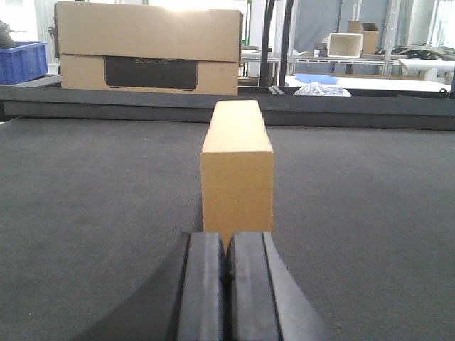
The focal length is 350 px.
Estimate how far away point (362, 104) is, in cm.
95.9
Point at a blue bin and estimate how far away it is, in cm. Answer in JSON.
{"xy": [23, 62], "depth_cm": 168.7}
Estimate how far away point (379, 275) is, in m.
0.375
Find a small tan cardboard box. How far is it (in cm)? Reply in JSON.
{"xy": [237, 152], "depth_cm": 26.2}
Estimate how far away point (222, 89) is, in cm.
97.2
